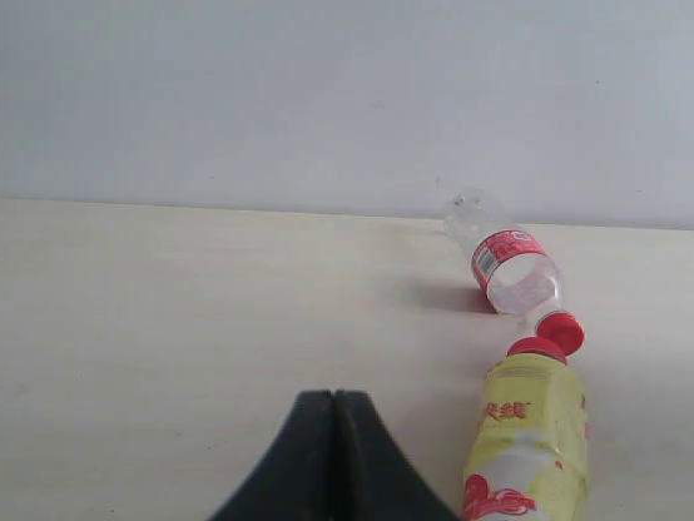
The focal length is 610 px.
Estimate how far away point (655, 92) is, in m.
0.679
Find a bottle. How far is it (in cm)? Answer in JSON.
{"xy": [525, 476], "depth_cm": 30.2}
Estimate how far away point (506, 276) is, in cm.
52.0
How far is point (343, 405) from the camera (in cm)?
10.8
